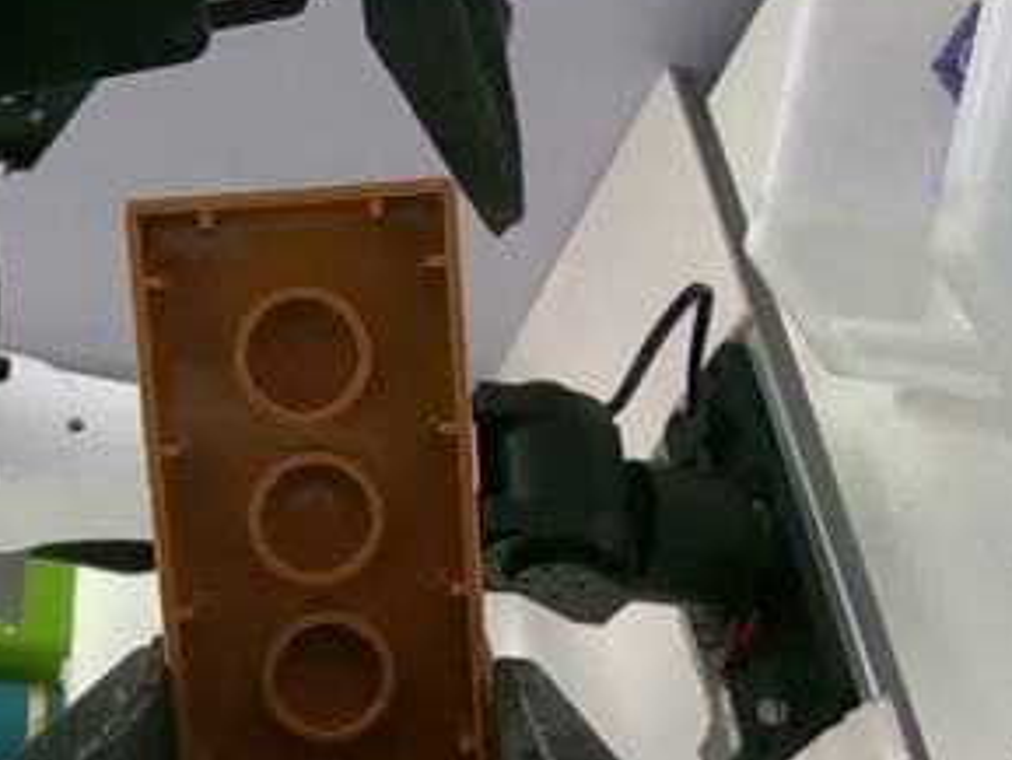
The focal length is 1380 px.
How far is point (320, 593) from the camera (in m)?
0.126
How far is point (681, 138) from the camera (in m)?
0.735
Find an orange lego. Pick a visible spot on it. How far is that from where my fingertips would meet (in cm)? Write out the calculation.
Where the fingertips would meet: at (337, 674), depth ~ 14.9 cm
Orange lego: at (295, 309), depth ~ 12.4 cm
Ahead = object depth - fingertip depth = 12.4 - 14.9 = -2.5 cm
Right of the fingertips ~ -0.3 cm
Down from the fingertips ~ -3.6 cm
Distance = sqrt(ahead**2 + right**2 + down**2) = sqrt((-2.5)**2 + (-0.3)**2 + (-3.6)**2) = 4.4 cm
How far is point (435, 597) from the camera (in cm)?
12.6
